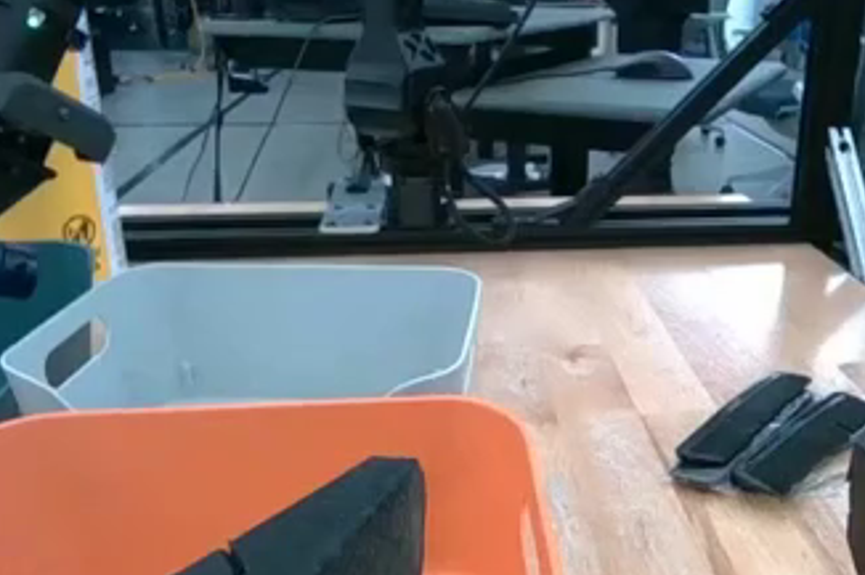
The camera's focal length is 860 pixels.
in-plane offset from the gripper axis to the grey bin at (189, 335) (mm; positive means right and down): [-216, 117]
